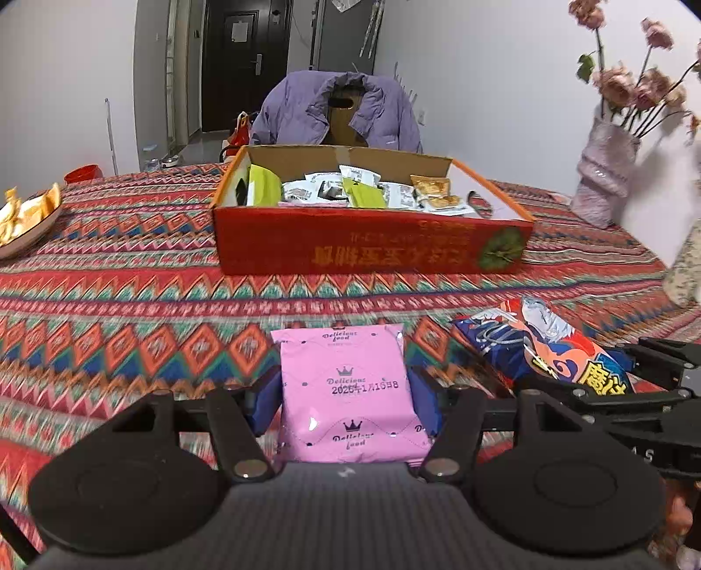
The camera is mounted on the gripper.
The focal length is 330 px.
### Distance from camera to the open red cardboard box at (373, 246): does it exceed 5.2 in?
Yes.

### Is the purple jacket at (302, 109) nearer to the point the photo was taken from than the pink snack packet at (346, 386)?
No.

### Depth estimate for pixel (474, 362), please.
9.5 in.

### Distance of pixel (501, 96) from the lens?
39.1 in.

### Say which is nearer to the lens: pixel (281, 167) or pixel (535, 363).
Pixel (535, 363).

### Which is farther away in this picture, pixel (261, 40) or pixel (583, 354)?
Pixel (261, 40).

### What's the distance to pixel (209, 181) from the camera position?
18.9 in.

